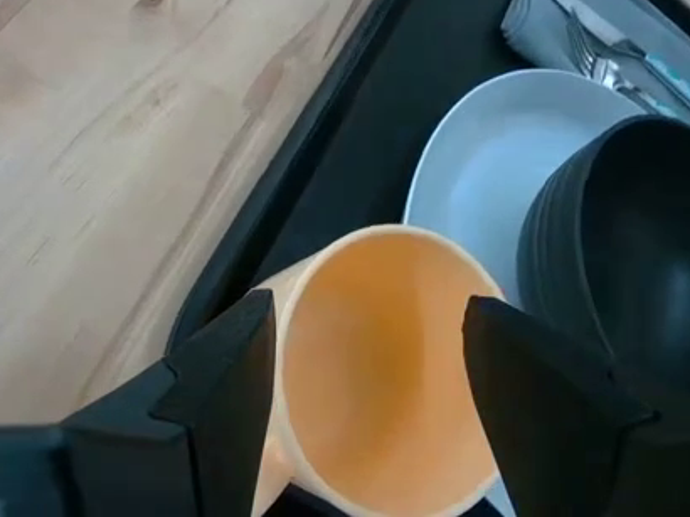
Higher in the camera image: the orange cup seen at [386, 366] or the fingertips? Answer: The fingertips.
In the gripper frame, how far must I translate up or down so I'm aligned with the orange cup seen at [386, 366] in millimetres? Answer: Down by 82 mm.
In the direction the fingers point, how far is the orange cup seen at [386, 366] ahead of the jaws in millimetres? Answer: Approximately 100 mm.
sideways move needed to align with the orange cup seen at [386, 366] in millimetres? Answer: Right by 17 mm.
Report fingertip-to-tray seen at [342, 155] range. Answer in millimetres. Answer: Approximately 177 mm.
